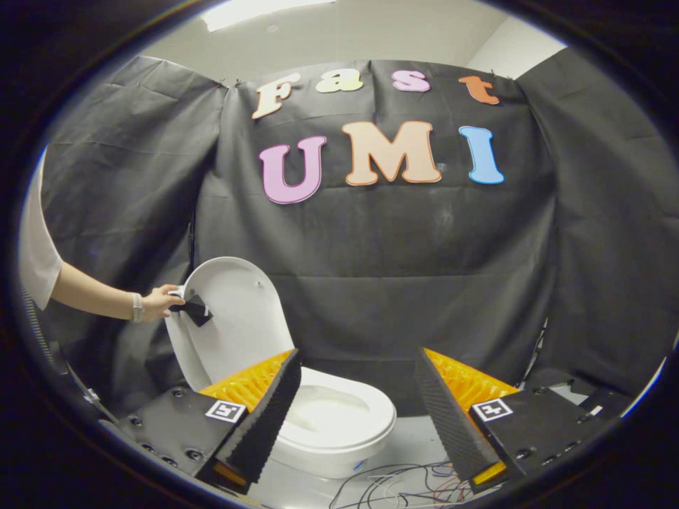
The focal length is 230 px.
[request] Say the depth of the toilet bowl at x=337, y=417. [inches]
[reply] around 18.1 inches
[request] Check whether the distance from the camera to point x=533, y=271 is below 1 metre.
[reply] yes
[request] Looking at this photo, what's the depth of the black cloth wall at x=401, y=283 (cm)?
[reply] around 78.9 centimetres
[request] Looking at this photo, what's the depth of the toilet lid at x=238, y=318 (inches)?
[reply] around 23.2 inches
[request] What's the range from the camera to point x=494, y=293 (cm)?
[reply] around 70.5 centimetres
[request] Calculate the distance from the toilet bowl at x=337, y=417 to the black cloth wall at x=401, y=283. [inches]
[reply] around 21.6 inches
